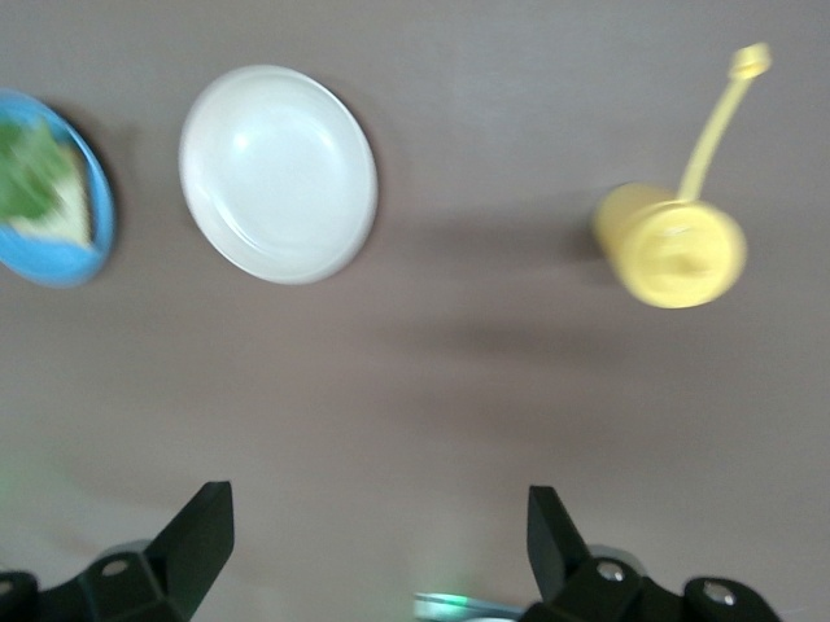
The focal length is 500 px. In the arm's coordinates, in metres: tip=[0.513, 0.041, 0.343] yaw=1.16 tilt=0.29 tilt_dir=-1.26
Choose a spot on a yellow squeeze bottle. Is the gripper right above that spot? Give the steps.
Yellow squeeze bottle: at (676, 252)
Where the gripper would land: (482, 268)
Error right in the image ≈ 0.125 m
Error up in the image ≈ 0.052 m
Image right, in the arm's axes = (cos(yaw), sin(yaw)) = (cos(1.16), sin(1.16)) = (0.399, 0.917)
Image up, in the arm's axes = (-sin(yaw), cos(yaw)) = (-0.917, 0.399)
Move = error right × image right + error up × image up = 0.125 × (0.399, 0.917) + 0.052 × (-0.917, 0.399) = (0.002, 0.135) m
Goal = tip + move = (0.513, 0.041) + (0.002, 0.135) = (0.515, 0.176) m
Length of the move = √(0.002² + 0.135²) = 0.135 m
Lined up (within 0.02 m)? 0.135 ≥ 0.02, so no
